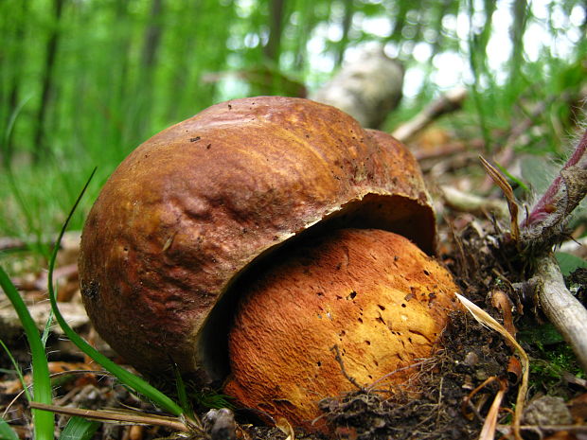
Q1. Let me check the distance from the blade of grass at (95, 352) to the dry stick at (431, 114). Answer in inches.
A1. Around 13.5 inches

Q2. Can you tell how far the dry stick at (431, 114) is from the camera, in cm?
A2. Around 43.3 centimeters

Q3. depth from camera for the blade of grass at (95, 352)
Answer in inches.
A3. Around 6.0 inches

